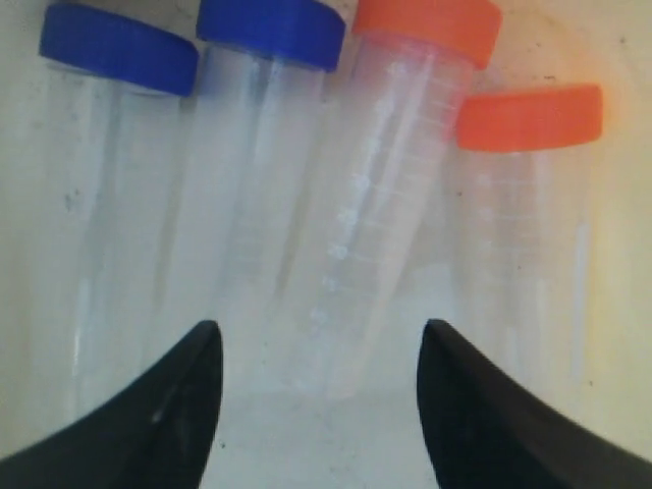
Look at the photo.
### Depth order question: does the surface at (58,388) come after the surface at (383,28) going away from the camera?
Yes

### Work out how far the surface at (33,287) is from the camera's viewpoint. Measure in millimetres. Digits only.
144

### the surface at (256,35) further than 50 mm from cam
Yes

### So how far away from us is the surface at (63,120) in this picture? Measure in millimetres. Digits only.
137

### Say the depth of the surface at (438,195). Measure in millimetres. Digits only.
145

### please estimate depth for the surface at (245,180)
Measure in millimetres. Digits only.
143

